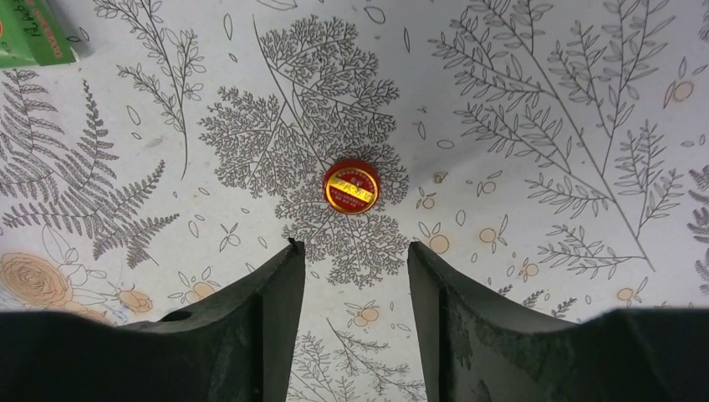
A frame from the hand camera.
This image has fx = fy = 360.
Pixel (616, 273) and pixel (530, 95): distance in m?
0.112 meters

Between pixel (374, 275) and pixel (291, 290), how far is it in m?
0.082 meters

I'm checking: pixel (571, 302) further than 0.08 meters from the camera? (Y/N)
Y

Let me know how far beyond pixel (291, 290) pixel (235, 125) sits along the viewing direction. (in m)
0.039 meters

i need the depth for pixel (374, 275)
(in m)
0.194 meters

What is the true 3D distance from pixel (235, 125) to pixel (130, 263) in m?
0.105 meters

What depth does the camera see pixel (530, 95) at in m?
0.148 meters

